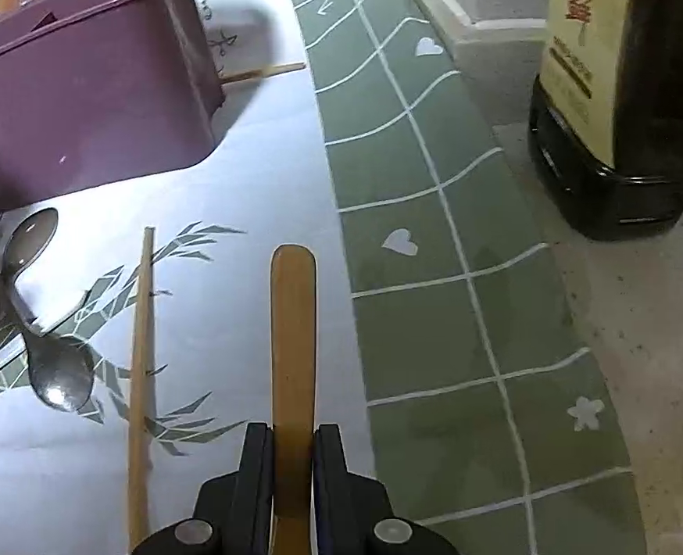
Operator: Point (450, 95) is how far from the camera (centimeters)?
Robot: 21.2
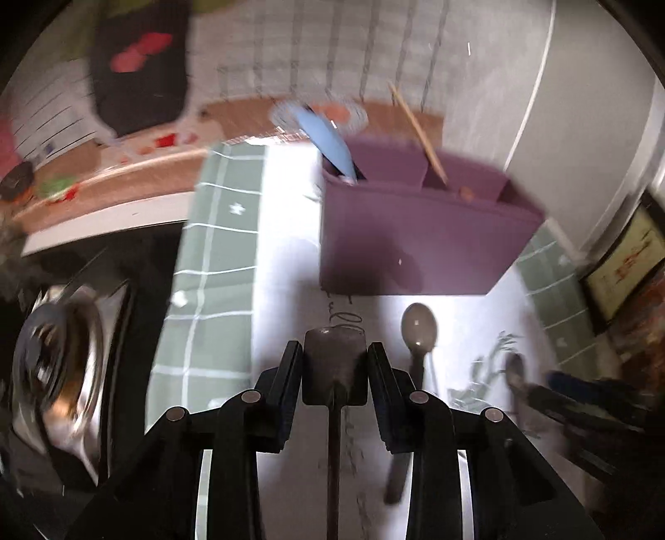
Operator: Point (375, 472) is how far from the camera (centimeters)?
Robot: 13.5
